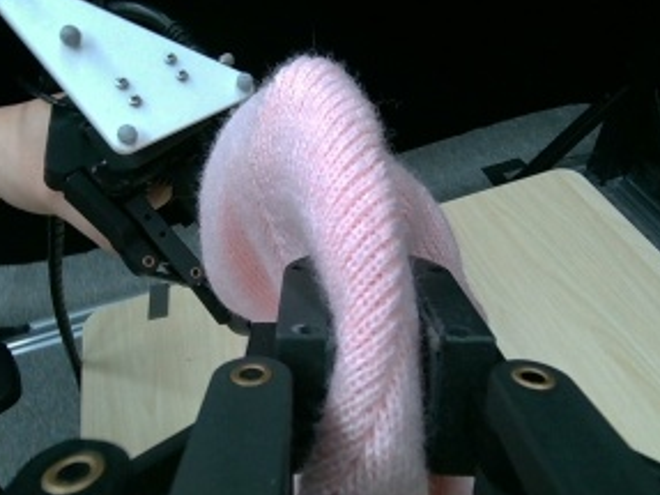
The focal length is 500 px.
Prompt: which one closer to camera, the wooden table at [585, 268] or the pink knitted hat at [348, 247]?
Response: pink knitted hat

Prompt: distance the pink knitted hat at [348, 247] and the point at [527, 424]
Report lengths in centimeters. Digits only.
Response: 3.7

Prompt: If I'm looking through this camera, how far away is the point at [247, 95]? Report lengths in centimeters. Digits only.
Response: 18.4

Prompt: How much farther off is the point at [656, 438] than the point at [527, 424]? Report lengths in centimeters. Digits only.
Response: 34.2

